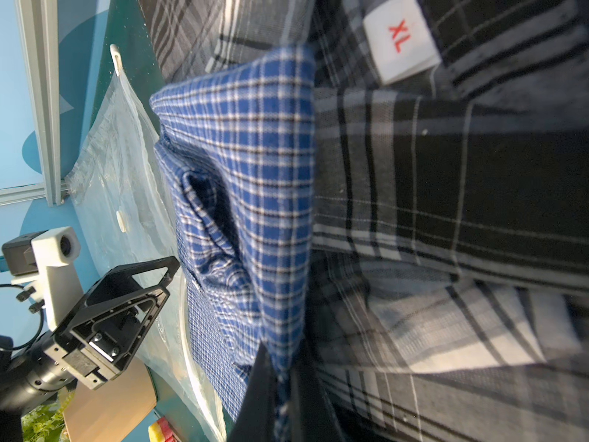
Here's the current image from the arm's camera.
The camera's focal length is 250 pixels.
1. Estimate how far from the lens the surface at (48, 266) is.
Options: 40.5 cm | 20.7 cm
20.7 cm
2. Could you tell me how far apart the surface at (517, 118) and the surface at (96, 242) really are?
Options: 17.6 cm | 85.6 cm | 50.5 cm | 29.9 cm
85.6 cm
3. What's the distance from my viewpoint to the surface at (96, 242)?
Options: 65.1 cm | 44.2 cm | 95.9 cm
65.1 cm
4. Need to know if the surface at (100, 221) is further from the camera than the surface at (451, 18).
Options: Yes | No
Yes
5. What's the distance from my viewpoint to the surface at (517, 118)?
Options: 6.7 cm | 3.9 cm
6.7 cm
